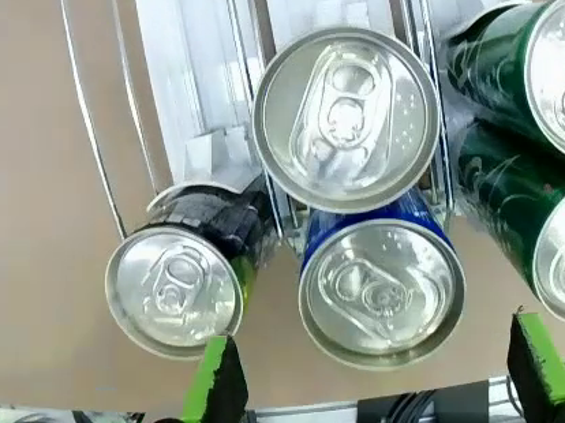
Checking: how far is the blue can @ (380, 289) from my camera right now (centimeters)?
14.7 cm

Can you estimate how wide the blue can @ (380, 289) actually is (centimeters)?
5.1 cm

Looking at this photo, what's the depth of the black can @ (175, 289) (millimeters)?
163 mm

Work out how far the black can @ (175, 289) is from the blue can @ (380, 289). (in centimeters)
7.1 cm

